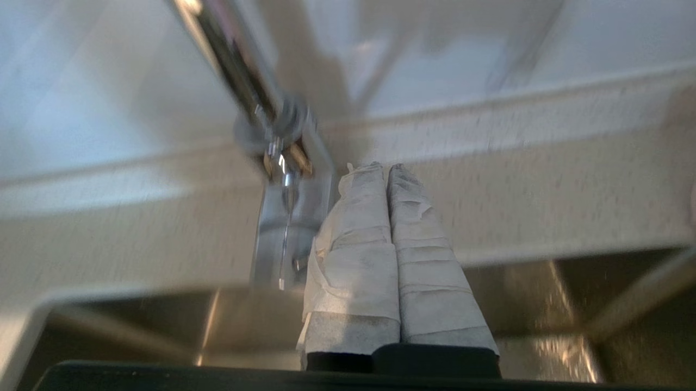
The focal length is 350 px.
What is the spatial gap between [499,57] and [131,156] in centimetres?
29.2

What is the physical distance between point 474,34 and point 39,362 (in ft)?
1.36

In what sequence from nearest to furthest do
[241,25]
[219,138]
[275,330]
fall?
[241,25] → [219,138] → [275,330]

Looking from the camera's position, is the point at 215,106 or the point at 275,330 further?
the point at 275,330

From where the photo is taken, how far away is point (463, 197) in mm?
270

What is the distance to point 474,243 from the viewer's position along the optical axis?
252mm

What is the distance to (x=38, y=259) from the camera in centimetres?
31.3

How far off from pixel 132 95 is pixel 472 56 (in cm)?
22.7

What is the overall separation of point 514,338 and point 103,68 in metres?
0.48

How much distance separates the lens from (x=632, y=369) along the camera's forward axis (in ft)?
1.07

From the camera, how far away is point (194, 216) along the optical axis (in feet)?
0.99

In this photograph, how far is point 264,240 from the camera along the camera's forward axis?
0.19m

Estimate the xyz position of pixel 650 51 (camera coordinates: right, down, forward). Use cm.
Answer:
(18.9, -9.1, 21.5)

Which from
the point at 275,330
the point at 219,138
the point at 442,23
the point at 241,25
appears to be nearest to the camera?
the point at 241,25

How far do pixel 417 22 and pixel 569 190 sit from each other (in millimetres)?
168

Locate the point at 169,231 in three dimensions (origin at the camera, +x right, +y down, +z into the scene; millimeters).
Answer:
(-155, 29, 300)

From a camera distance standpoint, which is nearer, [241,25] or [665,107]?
[241,25]

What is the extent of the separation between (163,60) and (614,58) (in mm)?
285

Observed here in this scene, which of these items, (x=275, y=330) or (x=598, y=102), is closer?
(x=598, y=102)

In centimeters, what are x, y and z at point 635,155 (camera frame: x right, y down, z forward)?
(21.6, -3.1, 25.9)

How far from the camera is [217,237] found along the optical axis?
0.946 feet

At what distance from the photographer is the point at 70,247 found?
0.31 meters

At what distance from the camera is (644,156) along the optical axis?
257mm
